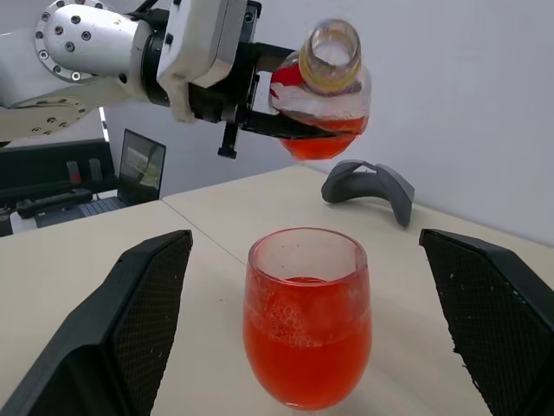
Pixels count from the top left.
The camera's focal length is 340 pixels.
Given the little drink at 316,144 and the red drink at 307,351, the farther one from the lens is the little drink.
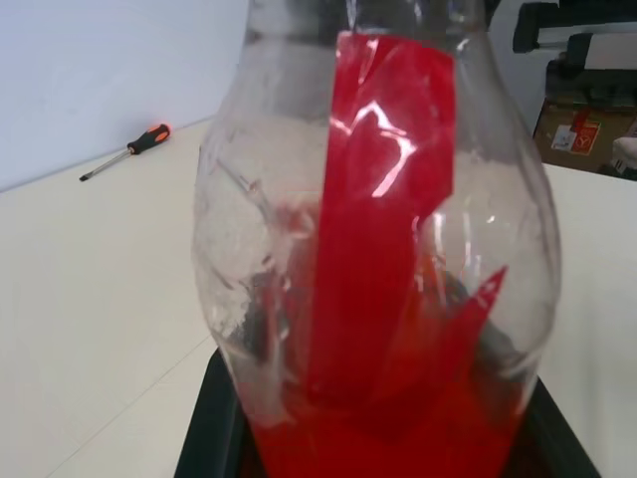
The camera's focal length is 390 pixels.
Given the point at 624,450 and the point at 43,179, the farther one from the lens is the point at 43,179.
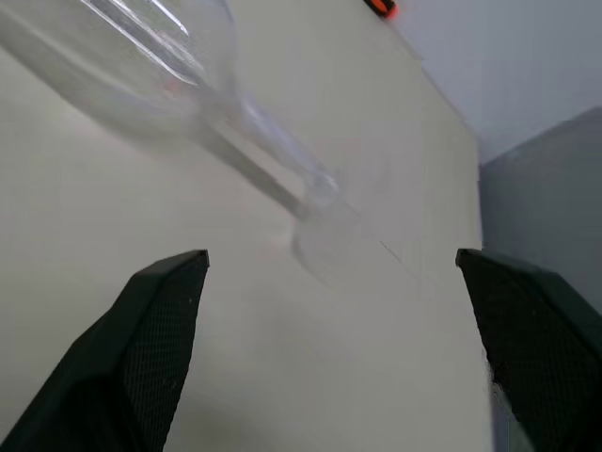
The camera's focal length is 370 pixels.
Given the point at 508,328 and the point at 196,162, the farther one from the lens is the point at 196,162.
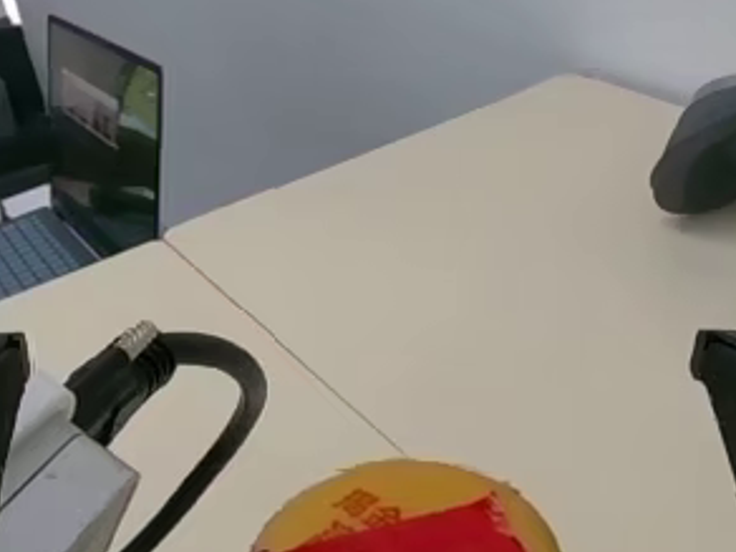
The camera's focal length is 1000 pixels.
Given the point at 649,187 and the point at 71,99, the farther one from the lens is the point at 71,99.
